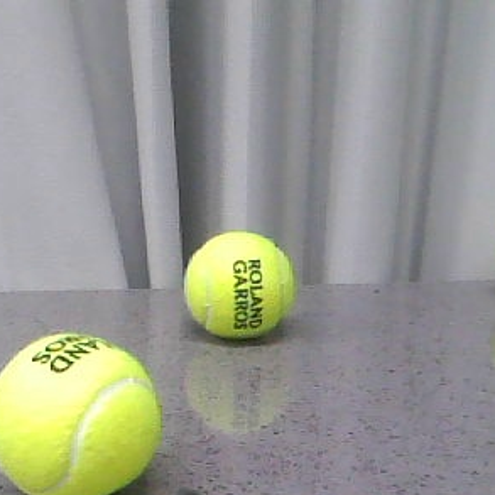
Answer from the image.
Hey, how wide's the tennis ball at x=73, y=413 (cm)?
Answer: 7
